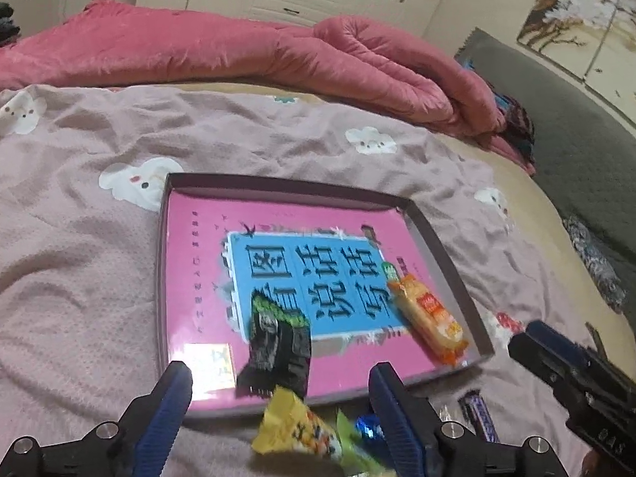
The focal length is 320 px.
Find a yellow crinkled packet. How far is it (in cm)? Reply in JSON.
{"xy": [295, 428], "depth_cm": 16.6}
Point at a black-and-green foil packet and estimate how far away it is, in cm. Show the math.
Position in the image: (277, 354)
Edge pixels: (249, 343), (311, 353)
Size in pixels = √((311 − 249)² + (353 − 343)²) = 63 px
Physical size ≈ 4.5 cm
Depth = focal length × physical size / size in pixels = 320 × 4.5 / 63 = 22.9 cm
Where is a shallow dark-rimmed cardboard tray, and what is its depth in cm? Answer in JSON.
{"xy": [161, 262], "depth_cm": 23.0}
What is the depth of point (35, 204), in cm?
23.5
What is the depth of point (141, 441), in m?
0.071
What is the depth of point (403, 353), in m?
0.269
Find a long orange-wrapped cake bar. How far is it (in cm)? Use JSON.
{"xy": [428, 315], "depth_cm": 27.2}
